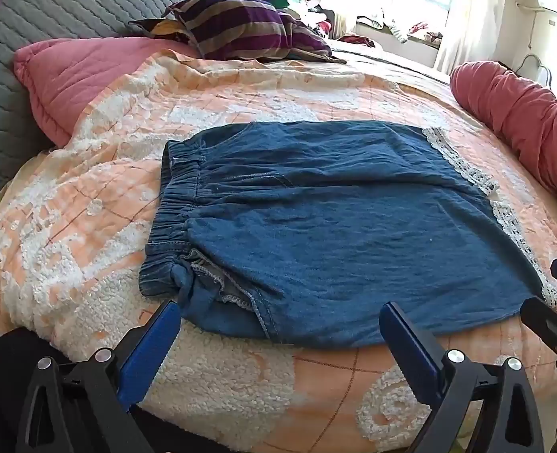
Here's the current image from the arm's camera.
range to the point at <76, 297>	6 inches.
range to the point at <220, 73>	19 inches.
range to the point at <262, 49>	24 inches.
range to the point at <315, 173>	10 inches.
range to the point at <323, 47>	29 inches.
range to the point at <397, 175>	11 inches.
